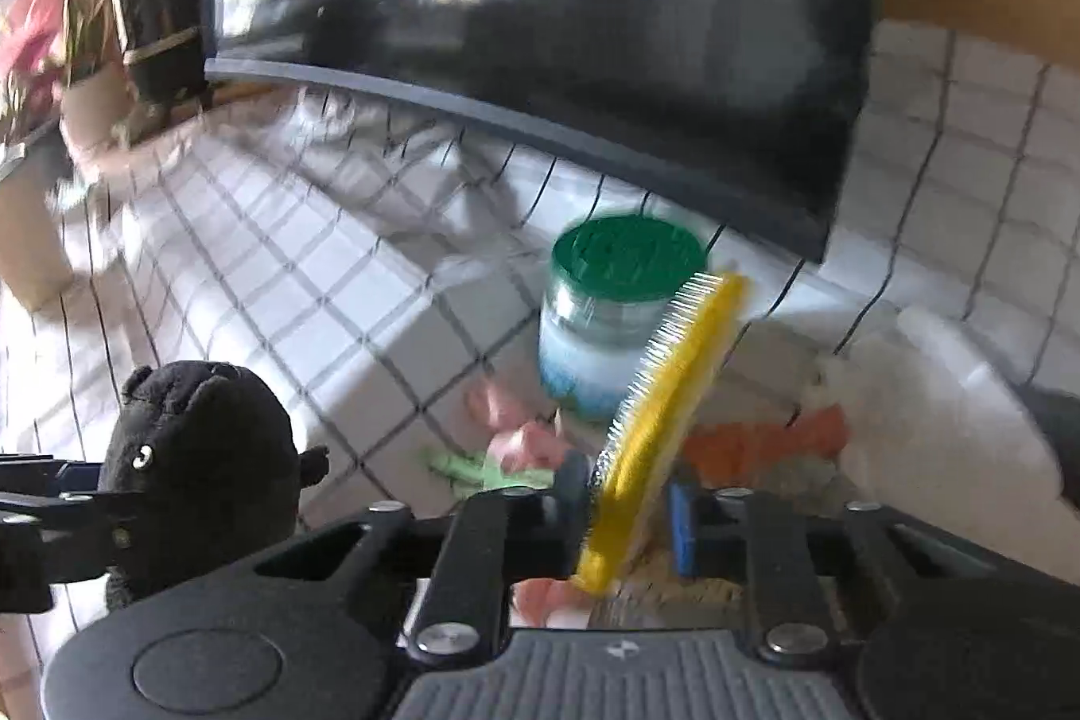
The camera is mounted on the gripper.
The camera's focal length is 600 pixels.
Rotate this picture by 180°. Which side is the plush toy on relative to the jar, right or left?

Right

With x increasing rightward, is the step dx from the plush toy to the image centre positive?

Yes

